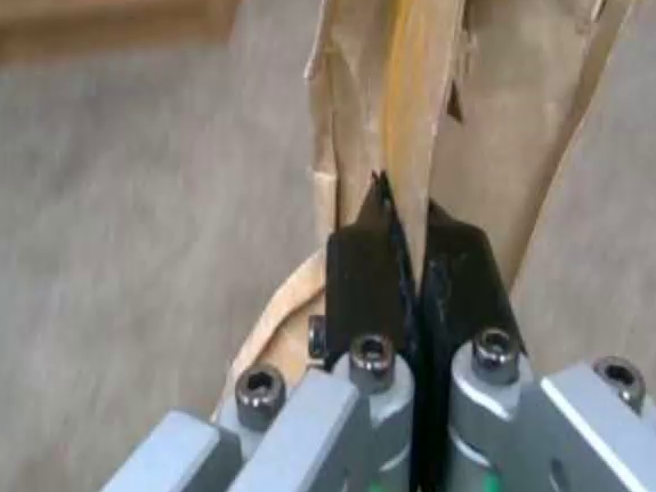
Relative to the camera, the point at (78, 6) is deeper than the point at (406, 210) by 65.8 centimetres.
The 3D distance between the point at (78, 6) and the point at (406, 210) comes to 79.4 centimetres.
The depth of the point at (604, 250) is 51.9 centimetres.
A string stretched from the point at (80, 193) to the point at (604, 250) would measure 58.5 centimetres.
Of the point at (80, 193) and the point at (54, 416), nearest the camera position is the point at (54, 416).
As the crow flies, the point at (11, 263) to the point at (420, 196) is 64.1 centimetres.
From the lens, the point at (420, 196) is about 11.7 centimetres away.
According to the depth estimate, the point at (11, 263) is 63.6 centimetres from the camera.
